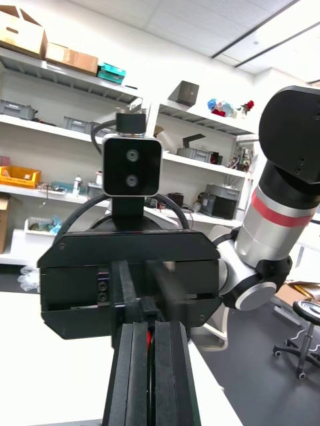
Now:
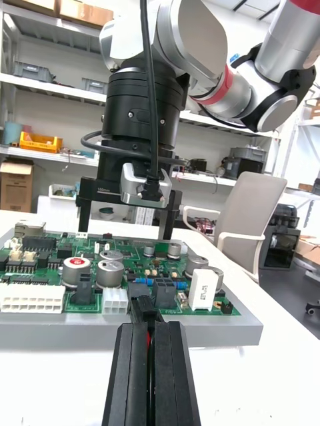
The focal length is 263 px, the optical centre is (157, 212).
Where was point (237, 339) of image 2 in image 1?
out of view
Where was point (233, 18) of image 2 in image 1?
[210, 63]
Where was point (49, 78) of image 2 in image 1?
[30, 115]
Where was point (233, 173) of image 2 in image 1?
[208, 209]
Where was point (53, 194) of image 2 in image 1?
[28, 229]
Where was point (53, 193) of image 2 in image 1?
[29, 227]
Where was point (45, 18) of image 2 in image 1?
[30, 60]
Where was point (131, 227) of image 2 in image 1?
hidden
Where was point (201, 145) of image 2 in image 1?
[178, 180]
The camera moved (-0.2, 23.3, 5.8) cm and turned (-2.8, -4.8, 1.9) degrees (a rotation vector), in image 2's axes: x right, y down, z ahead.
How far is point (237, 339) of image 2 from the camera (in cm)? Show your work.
Same point in image 1: out of view, so can't triangulate
Depth by eye ≈ 17.4 cm
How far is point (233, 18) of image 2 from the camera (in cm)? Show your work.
Same point in image 1: (210, 63)
Lens distortion: too large to triangulate
Depth by eye ≈ 299.3 cm
